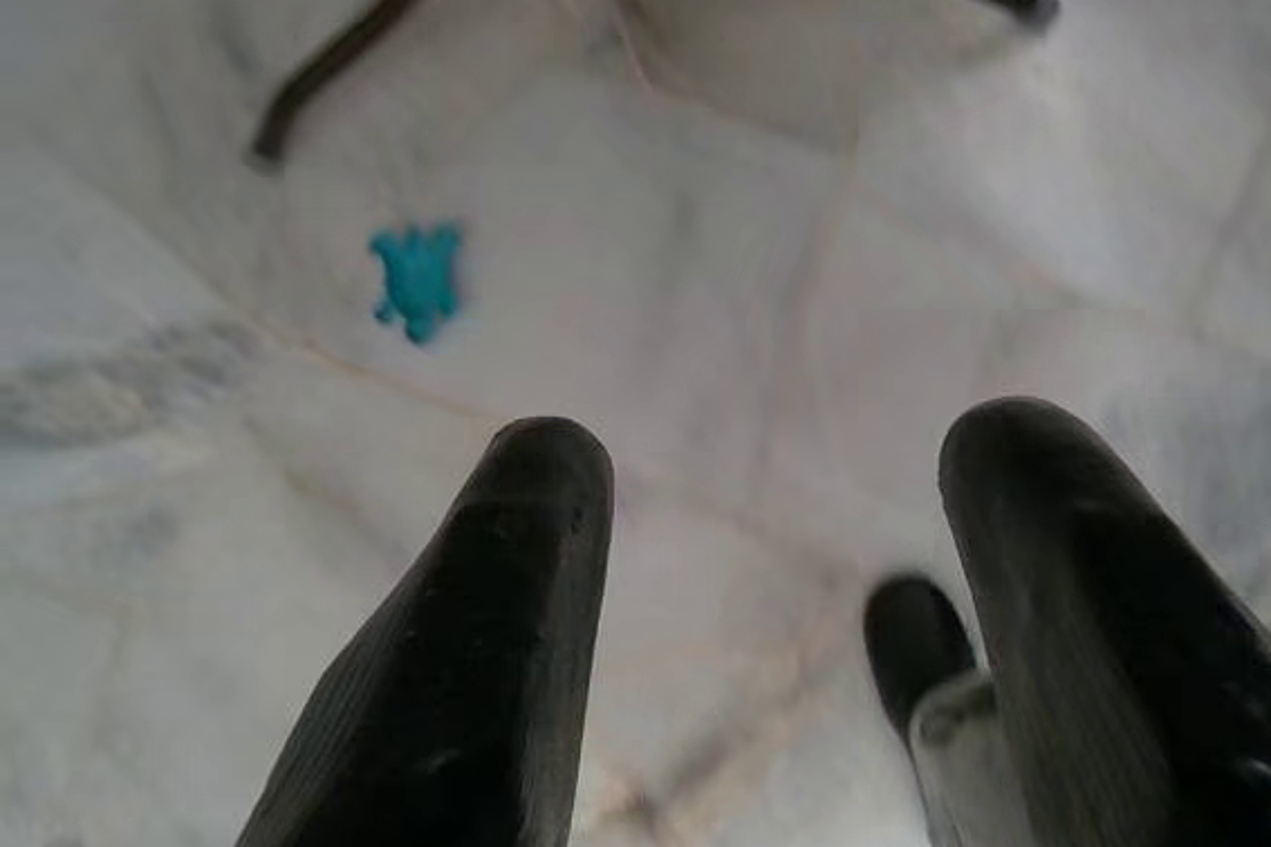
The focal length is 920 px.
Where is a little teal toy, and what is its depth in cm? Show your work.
Pixel: (418, 258)
Endpoints: (415, 227), (415, 343)
Apparent span = 343 − 227 = 116 px
Physical span ≈ 9.4 cm
Distance = focal length × physical span ÷ apparent span = 920 × 9.4 ÷ 116 = 74.6 cm
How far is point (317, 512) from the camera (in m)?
0.702
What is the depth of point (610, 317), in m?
0.696
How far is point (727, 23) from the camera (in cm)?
72.4
